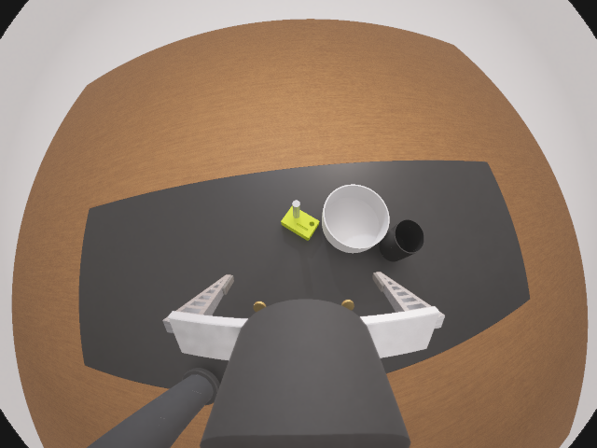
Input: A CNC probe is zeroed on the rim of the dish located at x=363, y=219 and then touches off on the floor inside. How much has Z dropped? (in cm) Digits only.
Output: 5
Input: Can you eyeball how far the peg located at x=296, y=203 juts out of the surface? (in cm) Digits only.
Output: 6
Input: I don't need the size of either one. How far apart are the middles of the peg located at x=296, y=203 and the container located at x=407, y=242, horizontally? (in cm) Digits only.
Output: 23
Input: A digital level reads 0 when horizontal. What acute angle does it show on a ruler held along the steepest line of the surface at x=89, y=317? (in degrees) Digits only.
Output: 0
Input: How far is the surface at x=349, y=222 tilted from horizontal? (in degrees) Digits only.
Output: 0
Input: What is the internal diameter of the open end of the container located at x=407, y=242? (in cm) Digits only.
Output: 7
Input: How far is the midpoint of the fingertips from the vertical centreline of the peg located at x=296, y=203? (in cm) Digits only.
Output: 17
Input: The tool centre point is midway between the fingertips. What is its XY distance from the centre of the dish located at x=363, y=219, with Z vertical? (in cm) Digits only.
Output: 20
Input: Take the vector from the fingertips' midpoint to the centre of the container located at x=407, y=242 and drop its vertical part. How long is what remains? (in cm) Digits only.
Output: 24
